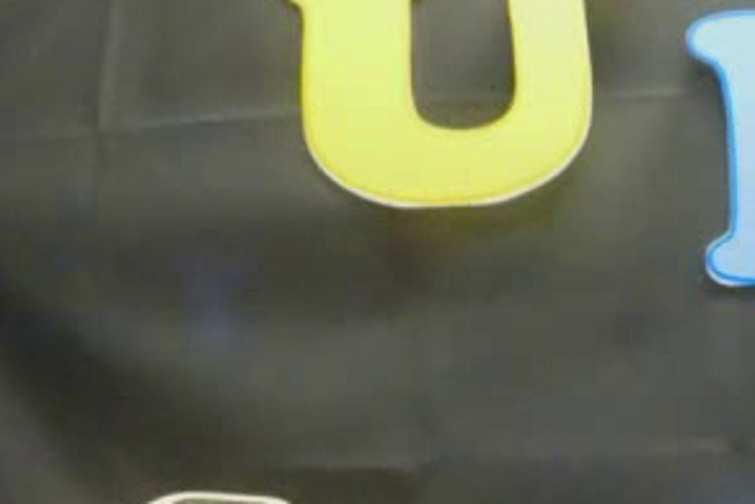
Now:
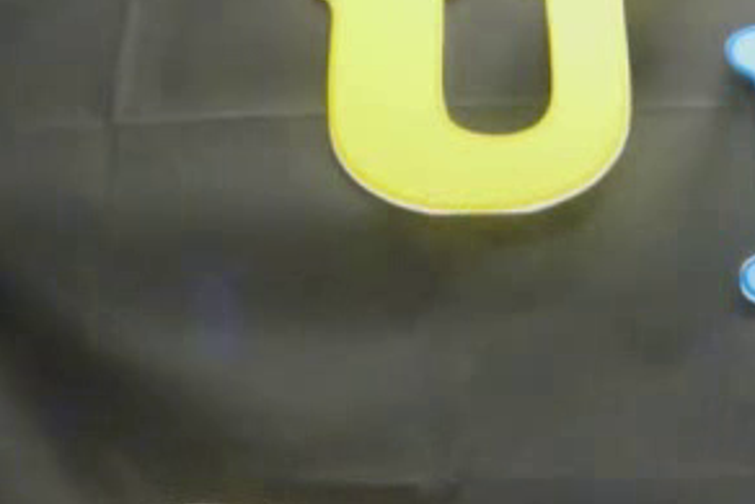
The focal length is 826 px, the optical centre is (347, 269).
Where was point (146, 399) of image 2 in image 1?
[139, 393]
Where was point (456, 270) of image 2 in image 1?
[432, 260]
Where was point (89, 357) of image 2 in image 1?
[84, 355]
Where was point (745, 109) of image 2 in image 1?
[707, 96]
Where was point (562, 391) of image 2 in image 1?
[536, 375]
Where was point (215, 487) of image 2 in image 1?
[208, 475]
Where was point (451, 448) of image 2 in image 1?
[431, 432]
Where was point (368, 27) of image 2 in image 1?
[338, 29]
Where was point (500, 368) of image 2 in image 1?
[475, 354]
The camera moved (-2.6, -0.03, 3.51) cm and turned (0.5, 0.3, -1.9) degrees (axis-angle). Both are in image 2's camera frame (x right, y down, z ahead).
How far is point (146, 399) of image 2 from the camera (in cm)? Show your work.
In image 1: (139, 393)
Lens distortion: too large to triangulate
Depth ~ 86.1 cm
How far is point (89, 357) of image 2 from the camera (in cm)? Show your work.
In image 1: (84, 355)
Lens distortion: too large to triangulate
Depth ~ 87.3 cm
